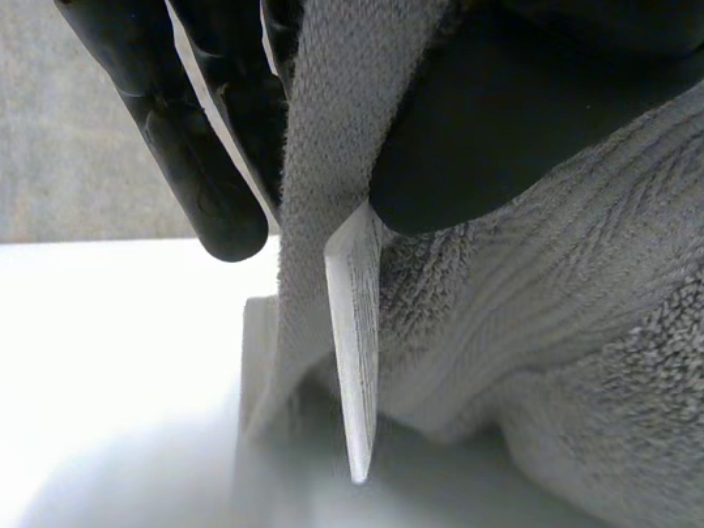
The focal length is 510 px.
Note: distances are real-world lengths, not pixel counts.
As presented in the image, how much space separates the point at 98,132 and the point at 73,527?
18.07 inches

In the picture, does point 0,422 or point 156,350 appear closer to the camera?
point 0,422

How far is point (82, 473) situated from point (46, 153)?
1.430 feet

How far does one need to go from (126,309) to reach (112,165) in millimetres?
231

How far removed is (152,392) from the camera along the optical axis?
0.985 ft

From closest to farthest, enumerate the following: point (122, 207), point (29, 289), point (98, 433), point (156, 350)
point (98, 433) → point (156, 350) → point (29, 289) → point (122, 207)

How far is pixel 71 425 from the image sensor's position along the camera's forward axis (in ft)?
0.89

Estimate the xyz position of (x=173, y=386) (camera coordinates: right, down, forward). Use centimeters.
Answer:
(-10.5, 7.2, 30.8)

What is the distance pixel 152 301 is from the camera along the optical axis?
42.9cm

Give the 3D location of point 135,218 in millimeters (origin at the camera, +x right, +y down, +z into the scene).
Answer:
(-248, -52, 596)

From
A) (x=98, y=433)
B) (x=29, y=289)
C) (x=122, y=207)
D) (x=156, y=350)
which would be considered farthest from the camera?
(x=122, y=207)

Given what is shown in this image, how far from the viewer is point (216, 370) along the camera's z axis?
12.76 inches

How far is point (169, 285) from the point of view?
1.528 ft

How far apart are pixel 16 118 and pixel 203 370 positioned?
1.316 feet

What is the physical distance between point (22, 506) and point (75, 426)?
54 millimetres

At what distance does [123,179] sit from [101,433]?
38.5 centimetres

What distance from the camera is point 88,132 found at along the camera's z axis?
21.97 inches

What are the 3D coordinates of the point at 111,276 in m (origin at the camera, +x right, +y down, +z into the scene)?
(-0.224, 0.011, 0.487)

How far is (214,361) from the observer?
335mm

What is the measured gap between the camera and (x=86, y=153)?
56.4cm

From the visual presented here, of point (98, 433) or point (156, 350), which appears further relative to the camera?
point (156, 350)

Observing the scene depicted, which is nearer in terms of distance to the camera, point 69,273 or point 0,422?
point 0,422

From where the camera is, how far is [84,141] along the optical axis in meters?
0.56
